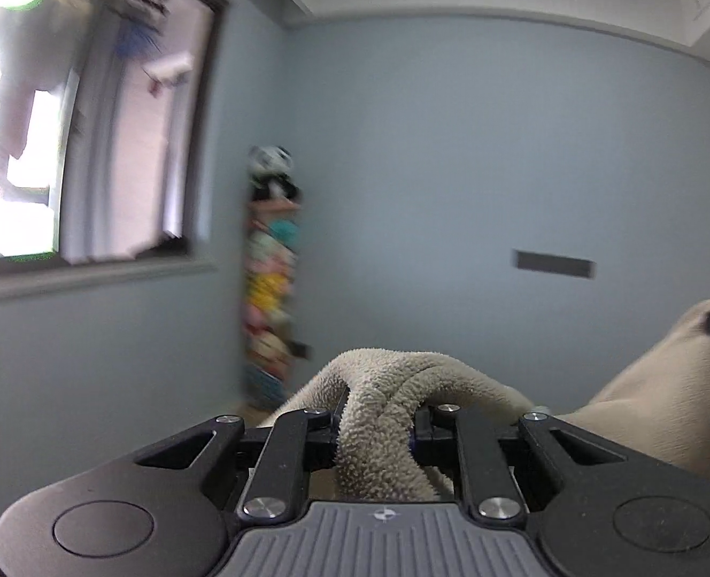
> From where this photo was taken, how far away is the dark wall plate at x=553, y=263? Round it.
6 feet
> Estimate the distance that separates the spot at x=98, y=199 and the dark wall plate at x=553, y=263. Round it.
7 feet
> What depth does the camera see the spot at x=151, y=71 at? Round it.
5 feet
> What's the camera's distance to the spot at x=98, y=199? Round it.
5 feet
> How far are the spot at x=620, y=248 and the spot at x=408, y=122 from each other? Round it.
4 feet
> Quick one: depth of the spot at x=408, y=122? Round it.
6 feet
